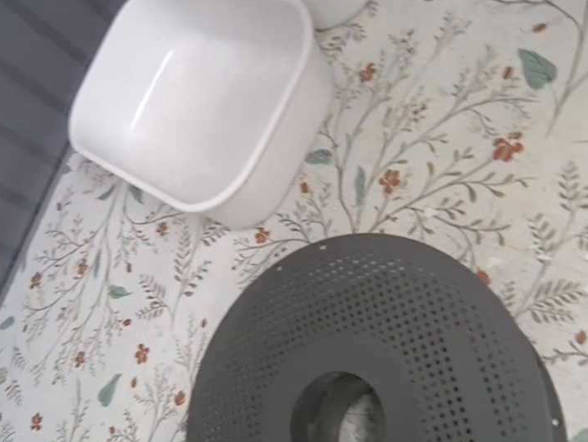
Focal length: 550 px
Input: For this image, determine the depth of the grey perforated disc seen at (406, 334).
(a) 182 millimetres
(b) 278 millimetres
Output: b
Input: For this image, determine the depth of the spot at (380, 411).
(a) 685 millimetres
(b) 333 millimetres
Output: b
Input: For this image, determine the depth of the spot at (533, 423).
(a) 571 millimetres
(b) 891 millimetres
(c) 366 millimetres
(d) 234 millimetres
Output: d
